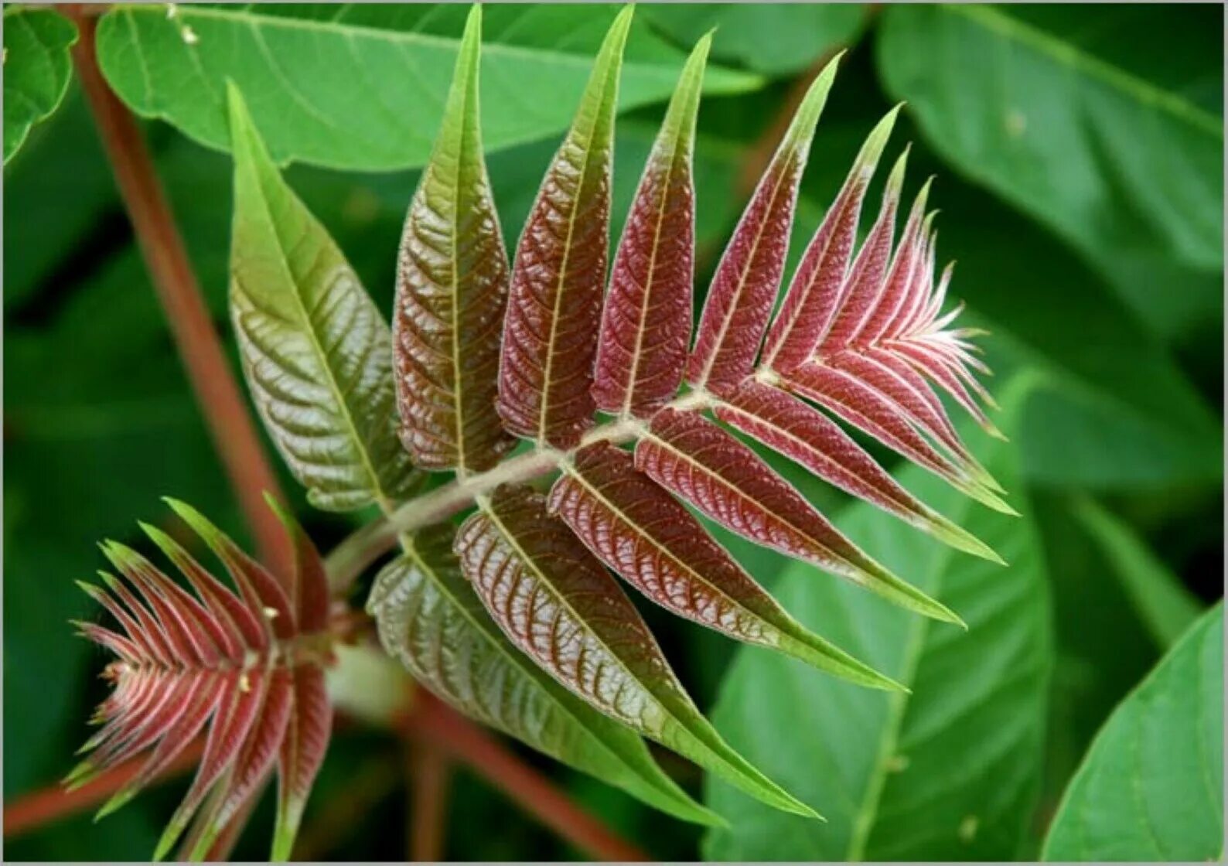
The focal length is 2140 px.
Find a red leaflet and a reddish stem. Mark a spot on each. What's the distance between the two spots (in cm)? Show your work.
Red leaflet: at (565, 273), depth ≈ 17.4 cm
Reddish stem: at (185, 305), depth ≈ 22.4 cm
Difference across the image ≈ 4.1 cm
Depth difference = 22.4 − 17.4 = 5.0 cm
Distance = √(difference across the image² + depth difference²) = √(4.1² + 5.0²) = 6.5 cm
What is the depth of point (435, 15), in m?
0.211
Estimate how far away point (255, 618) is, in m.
0.188
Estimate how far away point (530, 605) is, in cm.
17.6
